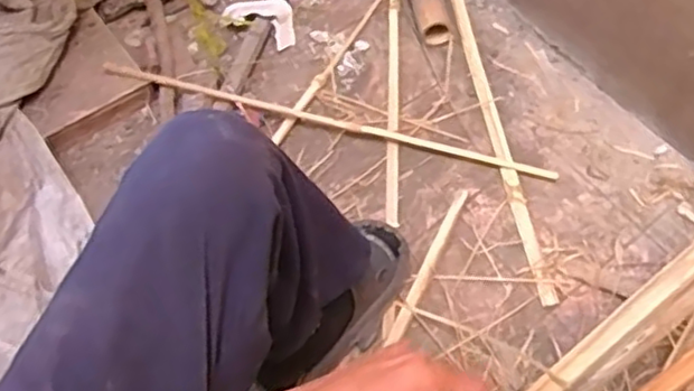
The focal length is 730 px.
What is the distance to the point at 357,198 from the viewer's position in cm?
111.5

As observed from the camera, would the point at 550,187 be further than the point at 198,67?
No

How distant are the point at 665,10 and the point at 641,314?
45.2cm

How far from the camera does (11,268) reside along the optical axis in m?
1.075

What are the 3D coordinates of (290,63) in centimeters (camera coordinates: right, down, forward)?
(-9.6, -23.0, 124.4)

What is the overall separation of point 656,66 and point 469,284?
44.2cm

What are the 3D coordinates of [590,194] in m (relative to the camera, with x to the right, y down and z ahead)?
(0.373, -0.003, 1.101)

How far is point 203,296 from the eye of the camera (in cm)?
53.4

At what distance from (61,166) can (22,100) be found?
12.2 cm

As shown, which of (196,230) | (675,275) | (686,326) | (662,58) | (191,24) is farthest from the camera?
(191,24)

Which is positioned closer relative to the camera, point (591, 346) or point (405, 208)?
point (591, 346)

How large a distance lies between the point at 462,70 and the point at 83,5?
674mm

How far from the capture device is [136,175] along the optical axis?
528 mm

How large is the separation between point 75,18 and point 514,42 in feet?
2.490

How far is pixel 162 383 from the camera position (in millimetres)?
538

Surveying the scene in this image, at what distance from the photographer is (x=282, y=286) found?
2.197 feet

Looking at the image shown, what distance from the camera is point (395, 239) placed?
3.436 feet

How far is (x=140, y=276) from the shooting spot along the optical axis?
52.1cm

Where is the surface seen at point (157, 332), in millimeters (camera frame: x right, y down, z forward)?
(-133, 94, 530)

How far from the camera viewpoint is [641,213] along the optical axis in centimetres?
108.2

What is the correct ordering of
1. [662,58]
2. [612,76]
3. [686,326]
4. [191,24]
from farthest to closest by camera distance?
[191,24] → [612,76] → [662,58] → [686,326]

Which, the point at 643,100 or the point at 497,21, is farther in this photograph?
the point at 497,21

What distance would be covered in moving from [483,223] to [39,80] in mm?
727
